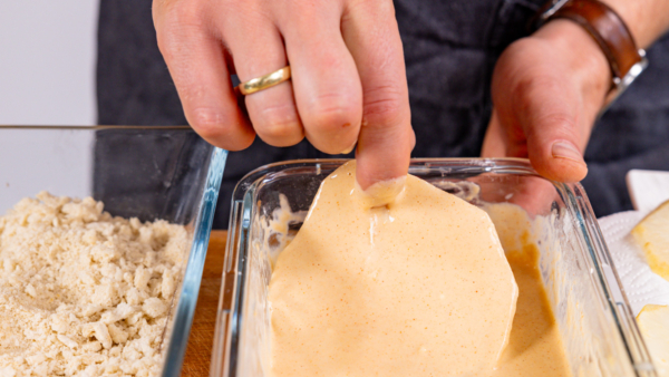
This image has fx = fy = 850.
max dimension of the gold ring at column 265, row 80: 2.0 centimetres.
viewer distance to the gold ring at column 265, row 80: 30.2 centimetres.
